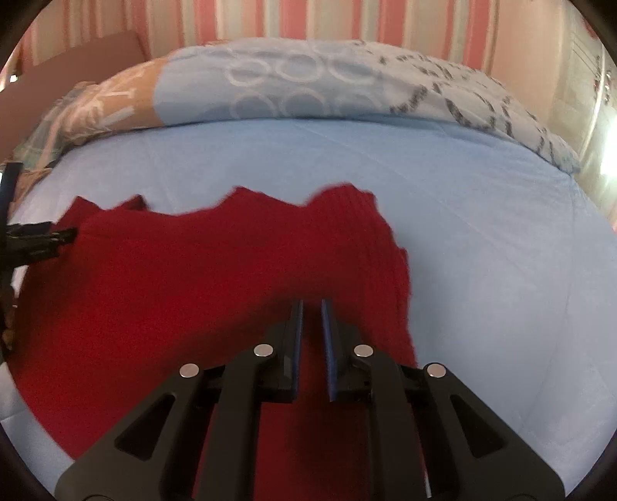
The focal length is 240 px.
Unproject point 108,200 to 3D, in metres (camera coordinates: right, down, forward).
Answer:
(-0.299, -0.070, 0.258)

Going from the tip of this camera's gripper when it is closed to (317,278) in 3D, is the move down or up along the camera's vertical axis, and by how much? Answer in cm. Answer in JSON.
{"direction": "up", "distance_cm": 1.9}

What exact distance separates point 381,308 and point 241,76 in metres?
0.46

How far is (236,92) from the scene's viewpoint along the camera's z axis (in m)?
0.37

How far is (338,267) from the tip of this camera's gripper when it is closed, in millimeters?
29

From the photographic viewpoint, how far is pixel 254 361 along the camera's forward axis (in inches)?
2.72

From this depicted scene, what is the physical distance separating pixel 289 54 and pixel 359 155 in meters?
0.28

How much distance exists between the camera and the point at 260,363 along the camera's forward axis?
69mm

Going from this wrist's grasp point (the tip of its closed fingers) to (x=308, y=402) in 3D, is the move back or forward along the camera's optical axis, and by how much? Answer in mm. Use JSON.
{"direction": "back", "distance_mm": 39}

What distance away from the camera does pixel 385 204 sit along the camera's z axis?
9.49 inches

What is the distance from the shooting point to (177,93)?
36.9cm

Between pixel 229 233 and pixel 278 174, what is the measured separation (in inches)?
5.43

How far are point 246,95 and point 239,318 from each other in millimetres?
419

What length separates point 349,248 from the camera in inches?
5.39

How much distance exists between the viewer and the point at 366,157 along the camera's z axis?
30.6 cm

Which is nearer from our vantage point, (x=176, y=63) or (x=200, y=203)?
(x=200, y=203)

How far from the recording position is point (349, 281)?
12.4cm

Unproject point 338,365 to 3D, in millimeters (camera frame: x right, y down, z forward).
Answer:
(10, 39, 71)

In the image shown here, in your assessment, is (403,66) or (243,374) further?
(403,66)

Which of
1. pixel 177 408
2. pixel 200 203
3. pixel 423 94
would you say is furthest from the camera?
pixel 423 94

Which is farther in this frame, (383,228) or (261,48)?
(261,48)

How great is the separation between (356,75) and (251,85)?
19.6 cm

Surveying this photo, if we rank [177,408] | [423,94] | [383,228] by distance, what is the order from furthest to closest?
[423,94], [383,228], [177,408]

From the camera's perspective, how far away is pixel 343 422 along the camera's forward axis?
8.2 cm

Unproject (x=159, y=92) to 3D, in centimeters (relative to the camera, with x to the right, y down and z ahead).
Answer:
(-33.1, -34.2, 36.8)

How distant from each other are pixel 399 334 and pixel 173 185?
0.981 ft

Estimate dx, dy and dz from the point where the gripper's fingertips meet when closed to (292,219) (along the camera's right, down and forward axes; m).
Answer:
(-0.013, -0.056, 0.037)
